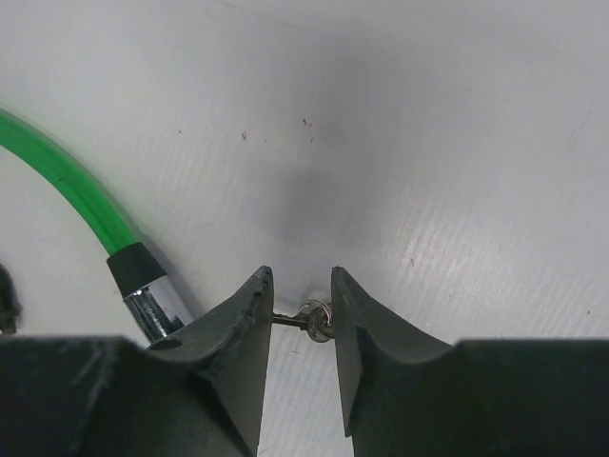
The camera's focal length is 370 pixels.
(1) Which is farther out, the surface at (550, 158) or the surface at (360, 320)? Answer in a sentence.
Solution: Between the surface at (550, 158) and the surface at (360, 320), the one lying at greater depth is the surface at (550, 158).
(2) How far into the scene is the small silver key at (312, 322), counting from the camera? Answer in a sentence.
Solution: The picture puts the small silver key at (312, 322) at a depth of 16.8 cm.
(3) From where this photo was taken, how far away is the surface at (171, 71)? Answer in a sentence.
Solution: The distance from the camera to the surface at (171, 71) is 16.0 cm.
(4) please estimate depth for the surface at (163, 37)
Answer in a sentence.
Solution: Measured from the camera, the surface at (163, 37) is 15.8 cm away.
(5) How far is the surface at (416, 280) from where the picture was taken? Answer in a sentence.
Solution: In camera coordinates, the surface at (416, 280) has a depth of 16.2 cm.
